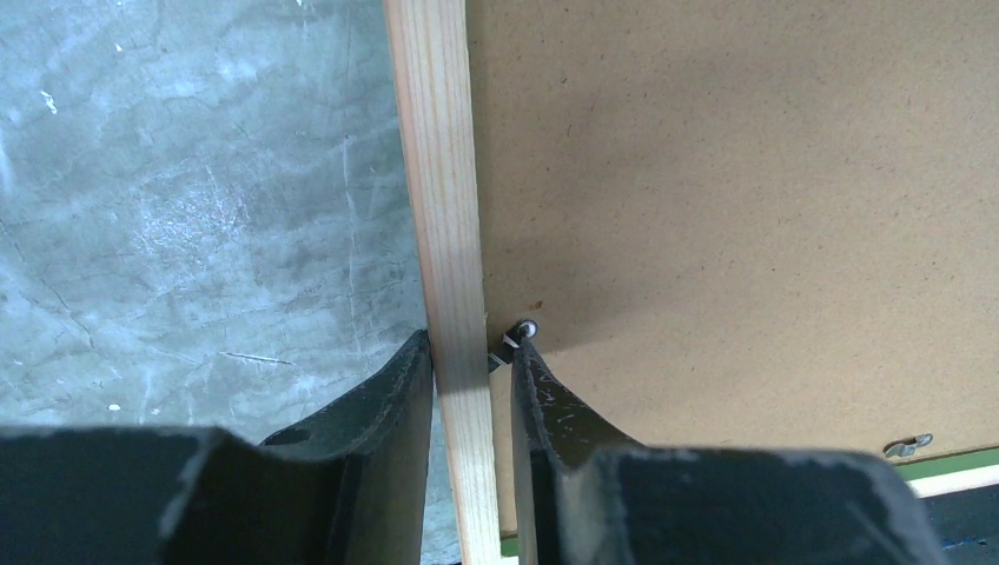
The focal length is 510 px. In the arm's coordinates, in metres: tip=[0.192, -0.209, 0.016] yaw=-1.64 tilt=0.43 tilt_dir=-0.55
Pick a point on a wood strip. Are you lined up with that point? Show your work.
Wood strip: at (428, 40)
Where the gripper would land: (477, 345)
Error right in the picture ≈ -0.011 m
Error up in the picture ≈ 0.081 m
Picture right, in the arm's axes = (cos(yaw), sin(yaw)) = (cos(-1.64), sin(-1.64)) = (-0.069, -0.998)
Picture up, in the arm's axes = (-sin(yaw), cos(yaw)) = (0.998, -0.069)
Move = error right · picture right + error up · picture up = -0.011 · (-0.069, -0.998) + 0.081 · (0.998, -0.069) = (0.082, 0.005) m
New position = tip + move = (0.192, -0.209) + (0.082, 0.005) = (0.274, -0.204) m
Length of the move = √(0.082² + 0.005²) = 0.082 m
Lined up (within 0.02 m)? 0.082 ≥ 0.02, so no
